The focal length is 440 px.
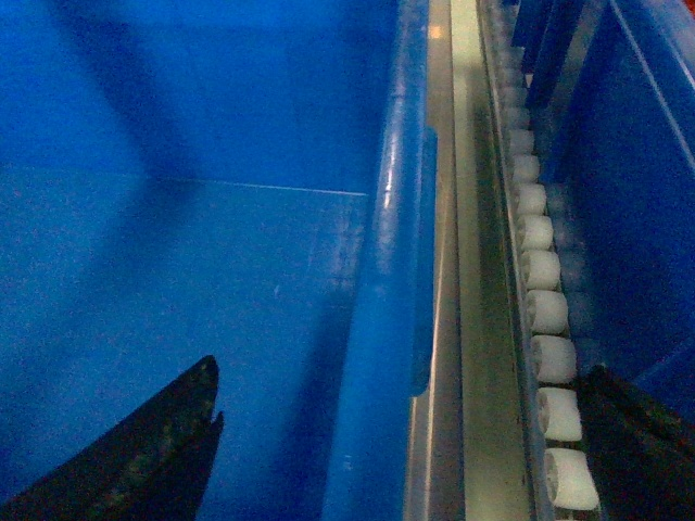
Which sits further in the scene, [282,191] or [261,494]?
[282,191]

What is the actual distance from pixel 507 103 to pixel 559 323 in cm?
26.6

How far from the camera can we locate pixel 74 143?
338mm

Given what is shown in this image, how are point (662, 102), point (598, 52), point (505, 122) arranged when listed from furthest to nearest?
point (505, 122) > point (598, 52) > point (662, 102)

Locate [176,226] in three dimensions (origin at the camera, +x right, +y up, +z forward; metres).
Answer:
(-0.135, 0.033, 0.329)

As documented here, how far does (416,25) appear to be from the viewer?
18.0cm

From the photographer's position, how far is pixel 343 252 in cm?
31.3

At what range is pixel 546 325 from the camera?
304 mm

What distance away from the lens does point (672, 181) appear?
0.174 m

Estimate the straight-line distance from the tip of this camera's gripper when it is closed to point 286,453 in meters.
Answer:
0.166

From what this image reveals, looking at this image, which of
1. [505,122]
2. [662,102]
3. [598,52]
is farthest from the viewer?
[505,122]

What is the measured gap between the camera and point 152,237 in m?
0.325

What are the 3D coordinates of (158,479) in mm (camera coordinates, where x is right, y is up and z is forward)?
(-32, -35, 72)

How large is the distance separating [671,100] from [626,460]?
161mm

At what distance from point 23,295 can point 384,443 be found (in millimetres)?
318

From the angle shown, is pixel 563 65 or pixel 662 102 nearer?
pixel 662 102

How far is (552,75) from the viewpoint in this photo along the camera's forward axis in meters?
0.399

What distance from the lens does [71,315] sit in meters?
0.293

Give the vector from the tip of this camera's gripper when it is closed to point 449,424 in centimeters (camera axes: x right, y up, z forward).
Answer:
(4.8, -7.2, 16.5)

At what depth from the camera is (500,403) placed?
0.938 ft

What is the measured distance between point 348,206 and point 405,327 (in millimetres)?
241

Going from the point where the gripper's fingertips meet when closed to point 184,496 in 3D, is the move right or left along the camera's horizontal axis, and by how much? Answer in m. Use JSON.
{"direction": "left", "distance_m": 0.041}

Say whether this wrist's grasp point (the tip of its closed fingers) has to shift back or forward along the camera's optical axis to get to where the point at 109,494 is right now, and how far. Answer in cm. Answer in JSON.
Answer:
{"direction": "back", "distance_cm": 3.9}

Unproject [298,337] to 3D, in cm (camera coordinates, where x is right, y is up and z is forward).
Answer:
(-3.6, -4.3, 27.8)

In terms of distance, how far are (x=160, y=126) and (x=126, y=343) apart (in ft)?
0.504

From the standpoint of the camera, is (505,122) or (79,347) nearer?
(79,347)

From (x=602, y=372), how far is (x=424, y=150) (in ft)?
0.276
